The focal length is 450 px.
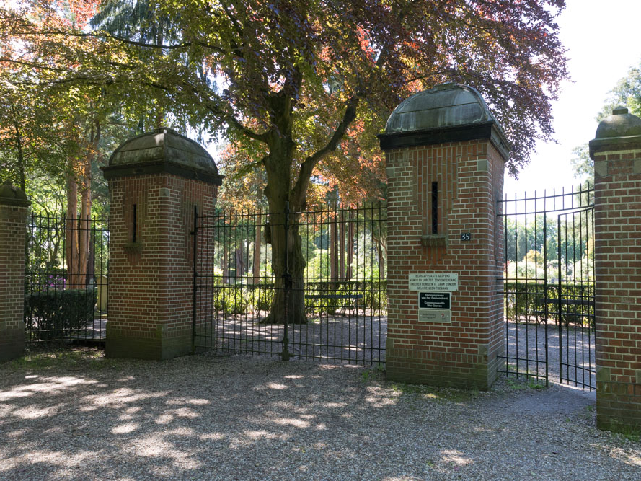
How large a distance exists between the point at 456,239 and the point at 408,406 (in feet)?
7.47

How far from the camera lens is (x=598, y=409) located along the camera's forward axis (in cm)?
456

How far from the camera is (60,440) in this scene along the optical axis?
4.46 m

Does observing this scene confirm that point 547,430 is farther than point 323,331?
No

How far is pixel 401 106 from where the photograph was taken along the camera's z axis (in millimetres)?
6638

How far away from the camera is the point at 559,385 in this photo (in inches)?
250

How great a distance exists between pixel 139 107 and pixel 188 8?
2.71 meters

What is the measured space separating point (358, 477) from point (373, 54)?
37.7 feet

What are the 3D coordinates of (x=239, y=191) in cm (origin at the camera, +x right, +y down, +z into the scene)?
(-429, -258, 2359)

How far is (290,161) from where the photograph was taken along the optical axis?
12488 millimetres

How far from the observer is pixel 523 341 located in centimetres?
1055

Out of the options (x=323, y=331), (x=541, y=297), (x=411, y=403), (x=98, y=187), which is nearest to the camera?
(x=411, y=403)

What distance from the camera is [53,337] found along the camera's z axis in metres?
9.80

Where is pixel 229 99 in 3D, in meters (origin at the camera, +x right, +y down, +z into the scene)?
(-2.00, -3.11, 9.89)

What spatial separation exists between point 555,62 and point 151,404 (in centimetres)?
1295

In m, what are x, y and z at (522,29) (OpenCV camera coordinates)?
(4.92, -5.13, 10.73)

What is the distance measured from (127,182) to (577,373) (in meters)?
8.79

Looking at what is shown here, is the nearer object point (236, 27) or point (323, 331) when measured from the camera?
point (236, 27)

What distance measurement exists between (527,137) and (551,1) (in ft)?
12.7

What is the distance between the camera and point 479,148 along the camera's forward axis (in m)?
5.99

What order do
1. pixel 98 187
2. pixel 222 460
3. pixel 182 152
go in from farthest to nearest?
pixel 98 187
pixel 182 152
pixel 222 460

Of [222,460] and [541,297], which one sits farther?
[541,297]

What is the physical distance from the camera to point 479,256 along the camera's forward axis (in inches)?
232
